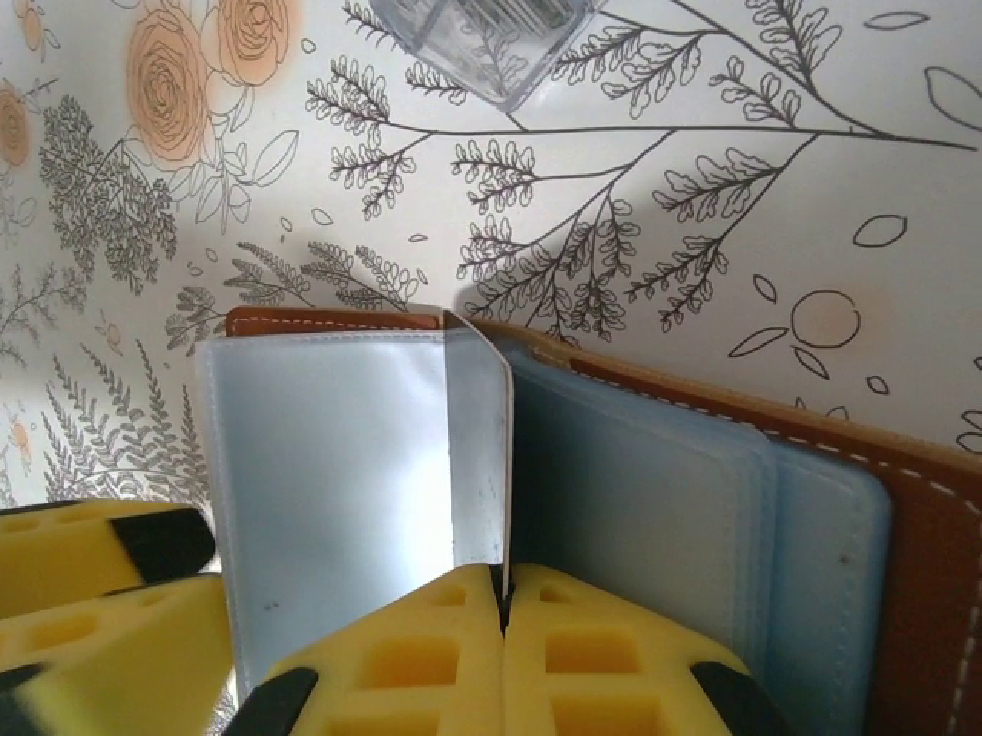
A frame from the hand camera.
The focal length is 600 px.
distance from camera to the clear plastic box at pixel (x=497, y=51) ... 10.7 centimetres
